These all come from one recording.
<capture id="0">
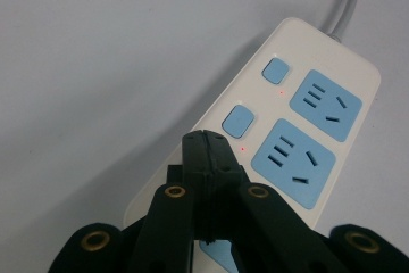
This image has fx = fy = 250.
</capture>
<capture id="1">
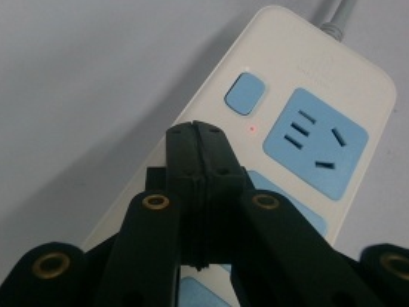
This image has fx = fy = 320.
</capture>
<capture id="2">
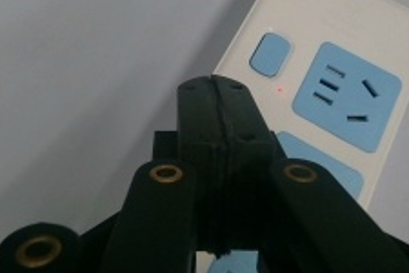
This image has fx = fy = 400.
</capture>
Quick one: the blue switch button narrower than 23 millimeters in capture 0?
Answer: Yes.
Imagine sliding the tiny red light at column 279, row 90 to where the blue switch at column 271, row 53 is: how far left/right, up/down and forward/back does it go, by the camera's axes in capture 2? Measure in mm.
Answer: Left by 2 millimeters; up by 14 millimeters; forward by 5 millimeters.
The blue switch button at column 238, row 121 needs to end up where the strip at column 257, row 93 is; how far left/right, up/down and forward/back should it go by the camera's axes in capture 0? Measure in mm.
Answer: Right by 12 millimeters; up by 15 millimeters; forward by 8 millimeters.
